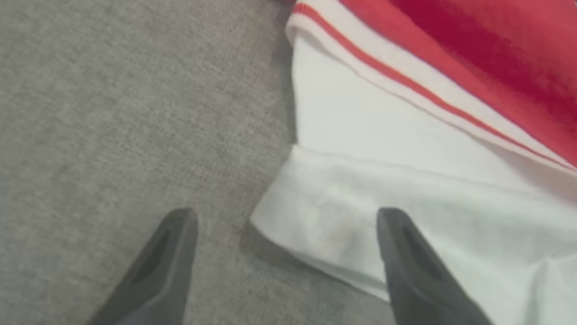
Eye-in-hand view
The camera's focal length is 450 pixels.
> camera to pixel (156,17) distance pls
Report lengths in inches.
From where the picture was taken, pixel (156,17) is about 5.3 inches away.
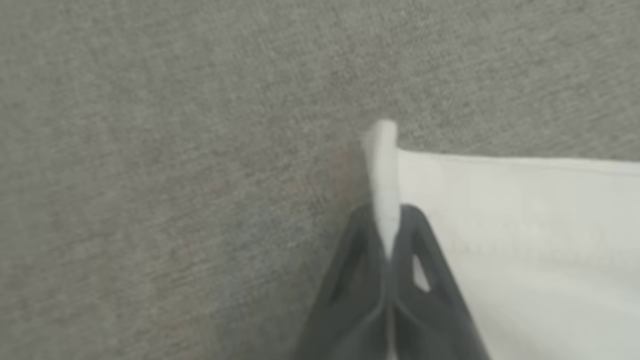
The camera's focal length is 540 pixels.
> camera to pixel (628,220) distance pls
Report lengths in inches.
From where the picture was taken, pixel (628,220) is about 4.2 inches away.
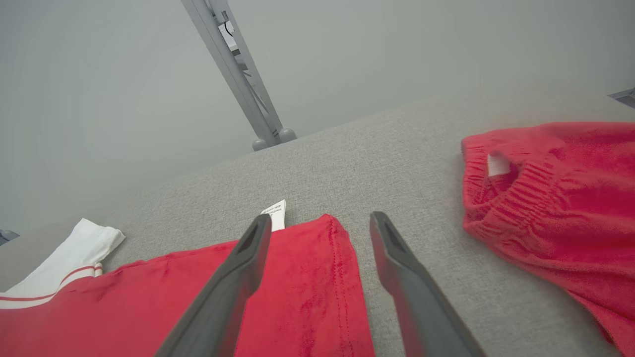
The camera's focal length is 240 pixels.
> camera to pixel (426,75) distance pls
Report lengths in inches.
From where the picture was taken, pixel (426,75) is about 19.6 inches away.
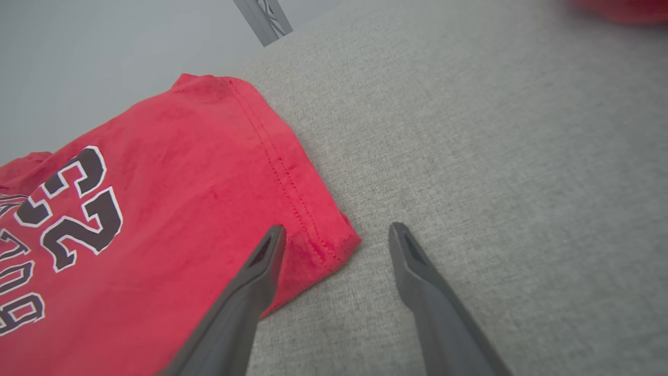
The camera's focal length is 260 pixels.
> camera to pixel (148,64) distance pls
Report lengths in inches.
From where the picture was taken, pixel (148,64) is about 19.8 inches away.
